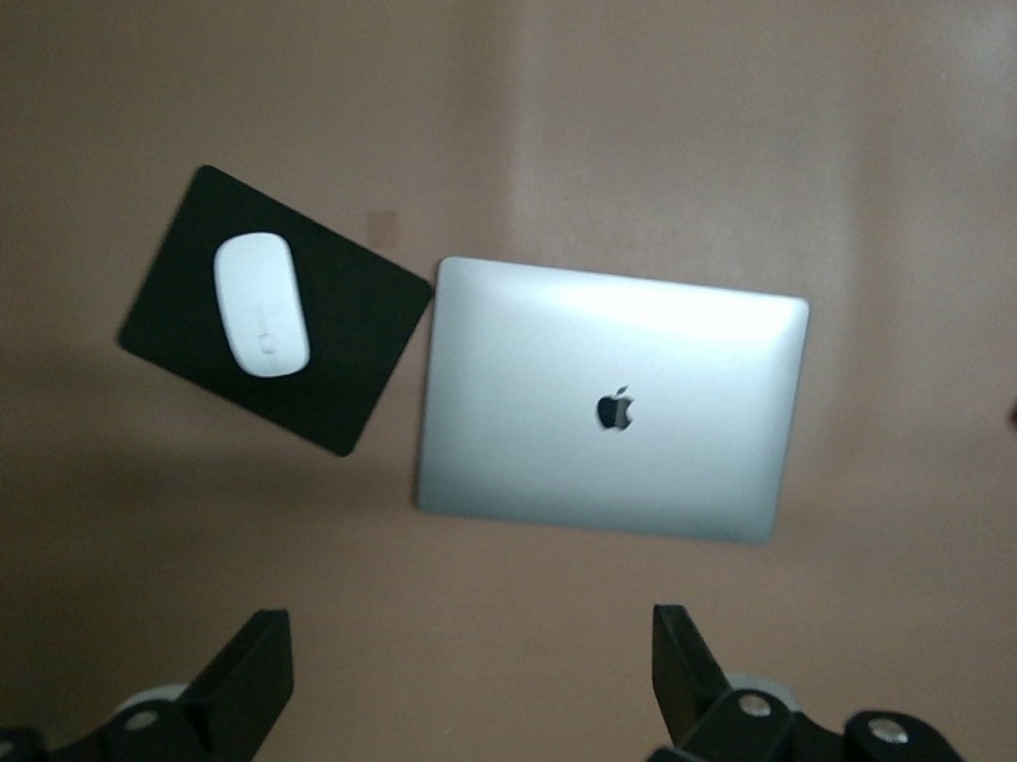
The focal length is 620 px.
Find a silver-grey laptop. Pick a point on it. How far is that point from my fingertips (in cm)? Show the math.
Where the fingertips would meet: pixel (474, 620), depth ≈ 16.4 cm
Silver-grey laptop: pixel (598, 400), depth ≈ 50.5 cm
Ahead = object depth - fingertip depth = 50.5 - 16.4 = 34.1 cm
Right of the fingertips ≈ 8.0 cm
Down from the fingertips ≈ -5.2 cm
Distance = √(ahead² + right² + down²) = √(34.1² + 8.0² + (-5.2)²) = 35.4 cm
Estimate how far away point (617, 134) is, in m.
0.485
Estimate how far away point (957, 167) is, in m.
0.500
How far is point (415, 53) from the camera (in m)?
0.471
